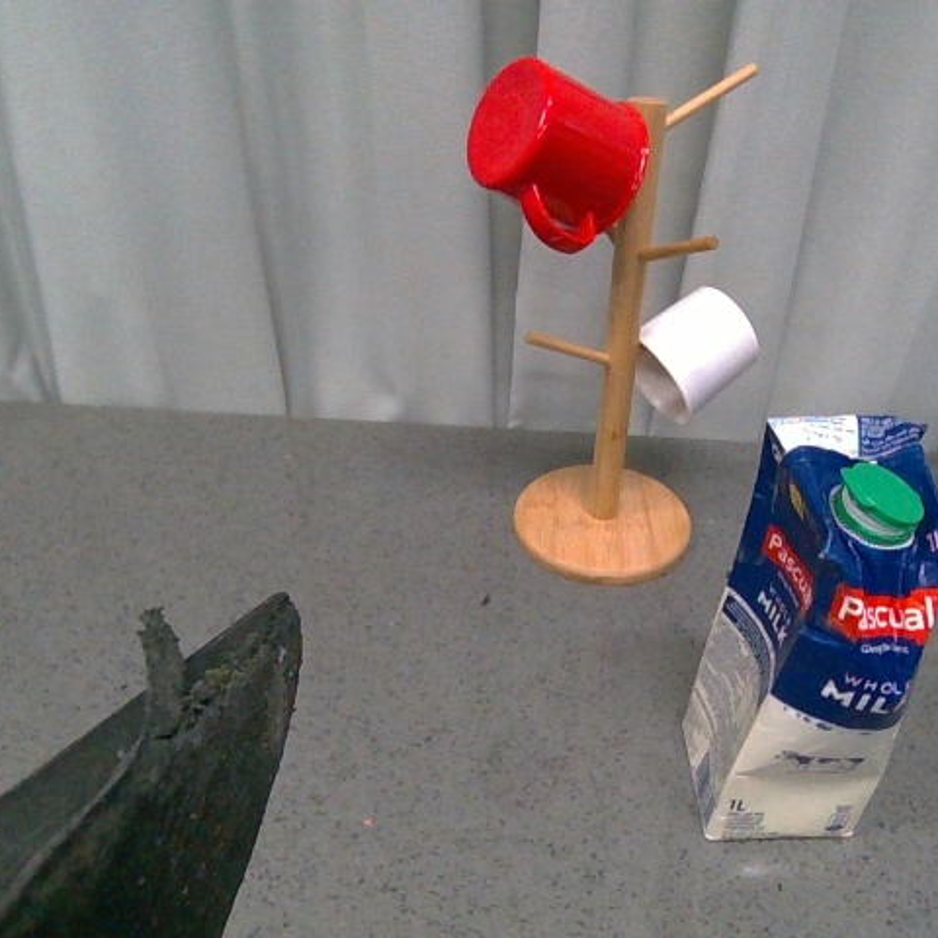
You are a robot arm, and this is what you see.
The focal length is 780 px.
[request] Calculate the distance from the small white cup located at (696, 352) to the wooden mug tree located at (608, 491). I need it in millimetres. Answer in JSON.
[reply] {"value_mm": 121}
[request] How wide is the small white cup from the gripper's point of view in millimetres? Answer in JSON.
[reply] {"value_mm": 87}
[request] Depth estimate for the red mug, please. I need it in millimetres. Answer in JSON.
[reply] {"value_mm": 373}
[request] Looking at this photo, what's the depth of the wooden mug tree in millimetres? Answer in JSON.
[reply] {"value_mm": 562}
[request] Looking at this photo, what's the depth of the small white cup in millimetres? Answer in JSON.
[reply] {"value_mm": 497}
